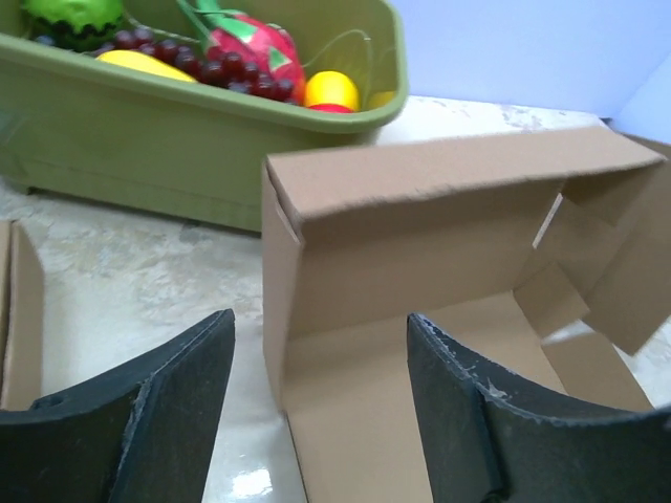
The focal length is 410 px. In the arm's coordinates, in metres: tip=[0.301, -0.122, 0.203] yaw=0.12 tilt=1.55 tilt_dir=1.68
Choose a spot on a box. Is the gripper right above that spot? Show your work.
Box: at (514, 238)
Where the gripper would land: (270, 458)
Error right in the image ≈ 0.192 m
Error up in the image ≈ 0.168 m
Image right, in the arm's axes = (cos(yaw), sin(yaw)) = (cos(0.12), sin(0.12)) = (0.993, 0.120)
Image up, in the arm's axes = (-sin(yaw), cos(yaw)) = (-0.120, 0.993)
Move = error right · image right + error up · image up = 0.192 · (0.993, 0.120) + 0.168 · (-0.120, 0.993) = (0.170, 0.190) m
New position = tip + move = (0.301, -0.122) + (0.170, 0.190) = (0.471, 0.068) m
Length of the move = √(0.170² + 0.190²) = 0.255 m
Lined up (within 0.02 m)? 0.255 ≥ 0.02, so no
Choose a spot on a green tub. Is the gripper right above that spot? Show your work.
Green tub: at (94, 130)
Where the gripper would land: (270, 458)
Error right in the image ≈ -0.157 m
Error up in the image ≈ 0.183 m
Image right, in the arm's axes = (cos(yaw), sin(yaw)) = (cos(0.12), sin(0.12)) = (0.993, 0.120)
Image up, in the arm's axes = (-sin(yaw), cos(yaw)) = (-0.120, 0.993)
Move = error right · image right + error up · image up = -0.157 · (0.993, 0.120) + 0.183 · (-0.120, 0.993) = (-0.178, 0.163) m
New position = tip + move = (0.301, -0.122) + (-0.178, 0.163) = (0.123, 0.041) m
Length of the move = √((-0.178)² + 0.163²) = 0.241 m
Lined up (within 0.02 m)? 0.241 ≥ 0.02, so no
